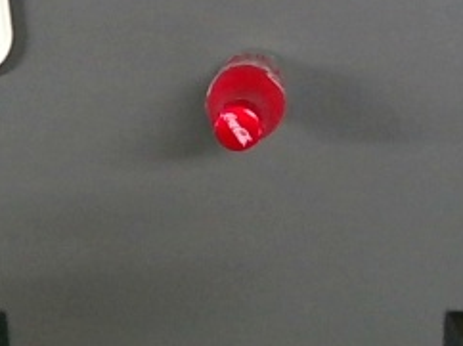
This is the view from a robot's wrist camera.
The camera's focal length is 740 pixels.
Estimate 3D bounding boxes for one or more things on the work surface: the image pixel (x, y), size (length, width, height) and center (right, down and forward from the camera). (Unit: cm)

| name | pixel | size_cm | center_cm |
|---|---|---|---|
| red bottle | [245, 98] | [4.6, 4.2, 18.2] | [1.2, -6.0, 51.7] |

